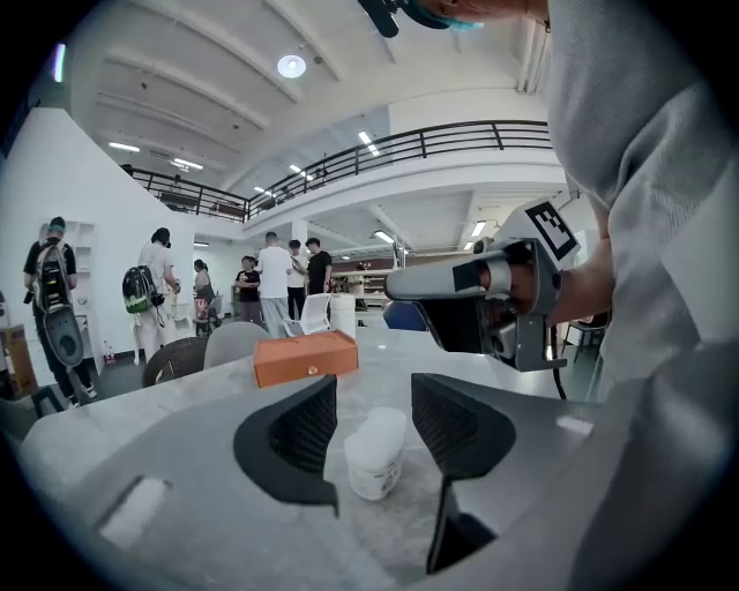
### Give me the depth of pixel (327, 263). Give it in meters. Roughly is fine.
The depth is 2.73 meters.

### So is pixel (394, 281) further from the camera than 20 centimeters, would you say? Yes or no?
no

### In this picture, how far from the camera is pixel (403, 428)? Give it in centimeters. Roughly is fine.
Somewhere near 15 centimeters.

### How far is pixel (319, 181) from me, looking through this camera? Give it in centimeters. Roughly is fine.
It's about 345 centimeters away.

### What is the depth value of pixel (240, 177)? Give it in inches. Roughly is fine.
178 inches from the camera.

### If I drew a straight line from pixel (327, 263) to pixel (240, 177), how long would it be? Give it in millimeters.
About 5437 millimeters, straight-line.

